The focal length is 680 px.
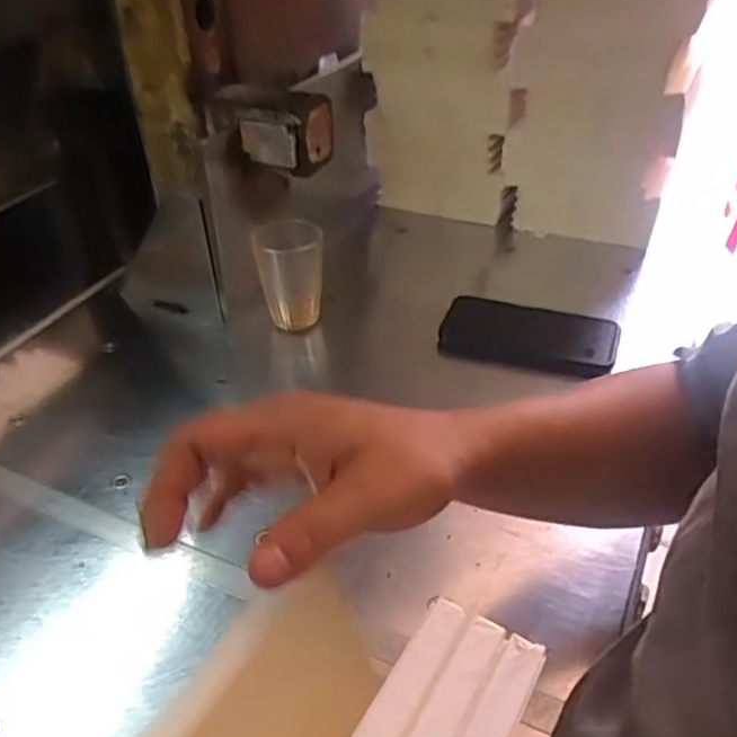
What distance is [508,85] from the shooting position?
75.9 cm

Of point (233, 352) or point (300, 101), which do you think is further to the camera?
point (233, 352)

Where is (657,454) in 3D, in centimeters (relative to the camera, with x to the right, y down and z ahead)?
(16.5, 5.0, 39.0)

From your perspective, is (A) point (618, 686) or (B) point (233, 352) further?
(B) point (233, 352)

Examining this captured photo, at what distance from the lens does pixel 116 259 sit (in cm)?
83.6

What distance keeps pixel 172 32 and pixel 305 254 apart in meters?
0.210

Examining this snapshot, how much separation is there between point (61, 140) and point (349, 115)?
0.326m

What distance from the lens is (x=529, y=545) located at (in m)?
0.474

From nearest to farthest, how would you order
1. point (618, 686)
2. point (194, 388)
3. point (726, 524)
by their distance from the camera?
point (726, 524) < point (618, 686) < point (194, 388)

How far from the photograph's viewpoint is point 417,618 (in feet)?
1.421

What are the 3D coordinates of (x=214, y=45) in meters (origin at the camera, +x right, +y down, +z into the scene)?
(-0.140, -0.289, 0.643)

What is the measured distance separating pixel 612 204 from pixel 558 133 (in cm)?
9.7

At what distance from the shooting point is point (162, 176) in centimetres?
67.3

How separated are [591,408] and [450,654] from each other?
0.585 ft

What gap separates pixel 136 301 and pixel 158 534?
0.508 meters

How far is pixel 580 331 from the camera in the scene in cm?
64.9

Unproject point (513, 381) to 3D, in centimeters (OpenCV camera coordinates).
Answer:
(15.1, 1.6, 71.8)

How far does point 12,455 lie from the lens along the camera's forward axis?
2.101ft

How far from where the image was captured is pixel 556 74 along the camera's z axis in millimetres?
727

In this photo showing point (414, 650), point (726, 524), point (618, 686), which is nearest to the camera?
point (726, 524)

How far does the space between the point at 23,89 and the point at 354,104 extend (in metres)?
0.363

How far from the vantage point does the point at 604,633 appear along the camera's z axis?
42.0 cm
